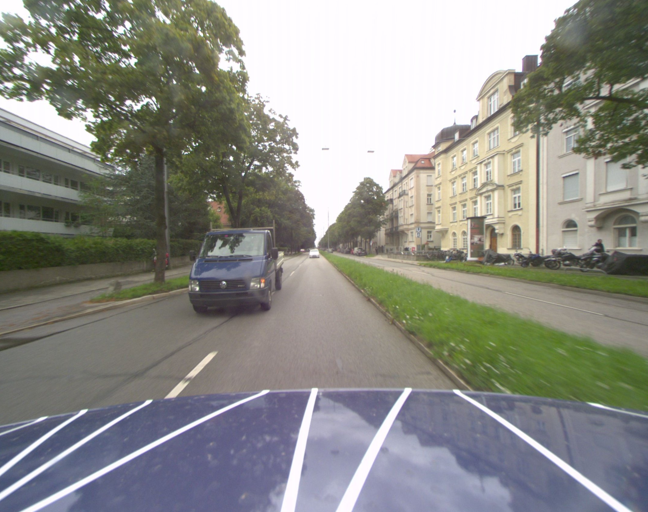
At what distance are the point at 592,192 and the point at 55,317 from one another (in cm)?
2868

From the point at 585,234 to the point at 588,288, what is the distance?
14.2 m

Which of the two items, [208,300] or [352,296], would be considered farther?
[352,296]

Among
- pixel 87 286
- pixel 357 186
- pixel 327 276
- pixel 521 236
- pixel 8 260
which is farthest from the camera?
pixel 357 186

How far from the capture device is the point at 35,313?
7.16 meters

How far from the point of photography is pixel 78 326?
20.7ft

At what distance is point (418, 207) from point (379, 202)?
10.5 m

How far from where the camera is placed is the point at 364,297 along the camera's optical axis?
8534 millimetres

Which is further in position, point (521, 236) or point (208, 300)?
point (521, 236)

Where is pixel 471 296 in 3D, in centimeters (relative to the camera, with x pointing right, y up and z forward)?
(503, -136, 968)

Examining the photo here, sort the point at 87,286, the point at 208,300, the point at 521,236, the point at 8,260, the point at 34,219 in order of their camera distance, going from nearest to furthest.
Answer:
the point at 208,300 → the point at 8,260 → the point at 87,286 → the point at 34,219 → the point at 521,236

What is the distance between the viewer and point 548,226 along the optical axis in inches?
935

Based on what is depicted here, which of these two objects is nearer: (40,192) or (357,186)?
(40,192)

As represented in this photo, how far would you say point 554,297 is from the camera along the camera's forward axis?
975 centimetres

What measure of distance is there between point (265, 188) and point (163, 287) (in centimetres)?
1222

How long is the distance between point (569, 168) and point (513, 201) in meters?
6.43

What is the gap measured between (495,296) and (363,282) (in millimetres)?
4409

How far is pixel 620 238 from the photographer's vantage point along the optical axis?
18.9 metres

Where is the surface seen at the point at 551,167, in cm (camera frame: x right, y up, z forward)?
(1878, 738, 2340)

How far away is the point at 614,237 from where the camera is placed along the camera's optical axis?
18842 millimetres

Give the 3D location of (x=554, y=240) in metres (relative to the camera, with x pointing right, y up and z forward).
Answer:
(18.79, 1.26, 23.19)

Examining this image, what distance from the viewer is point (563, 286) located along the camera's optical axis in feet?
36.7

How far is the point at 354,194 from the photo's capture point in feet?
234
